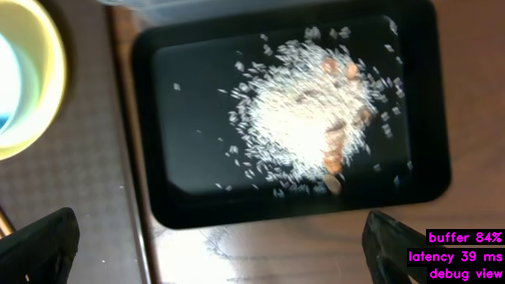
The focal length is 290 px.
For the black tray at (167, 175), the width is 27.3cm.
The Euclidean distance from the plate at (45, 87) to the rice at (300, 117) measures 26.8cm.
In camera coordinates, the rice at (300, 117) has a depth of 29.2cm.
